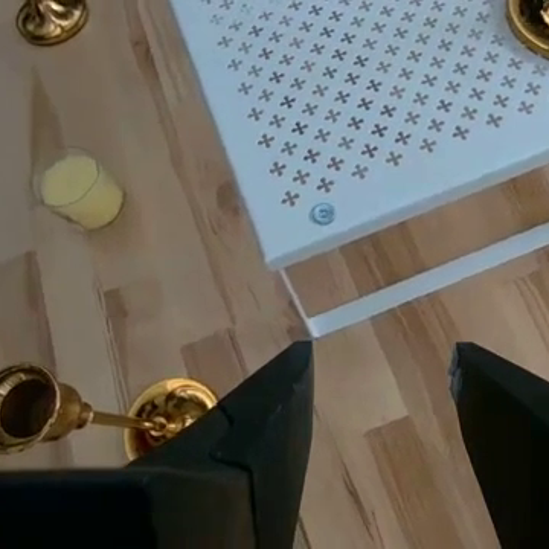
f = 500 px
### If someone blew on the yellow candle from the side facing the middle of the photo, which way would it drift in the image, left or right?
Left.

### To set a sponge in the same half of the image as the yellow candle, should the robot put it in the right or left half?
Left.

